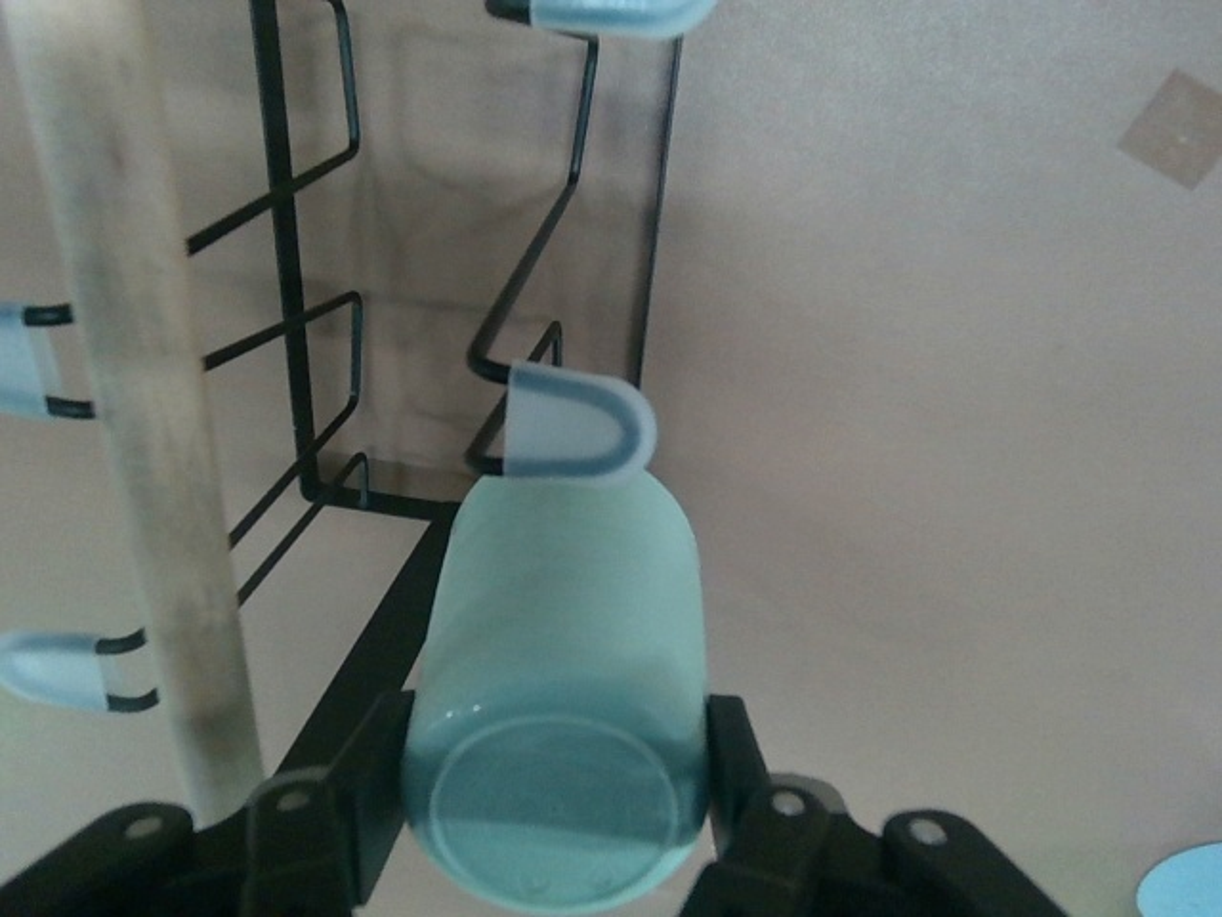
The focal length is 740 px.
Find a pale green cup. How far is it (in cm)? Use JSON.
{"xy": [554, 669], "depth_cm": 12.7}
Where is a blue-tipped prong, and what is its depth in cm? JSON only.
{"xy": [579, 425], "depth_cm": 12.1}
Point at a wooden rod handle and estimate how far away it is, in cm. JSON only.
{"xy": [138, 383], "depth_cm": 9.7}
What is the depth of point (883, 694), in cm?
33.0
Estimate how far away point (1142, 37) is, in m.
0.212
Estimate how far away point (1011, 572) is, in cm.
29.6
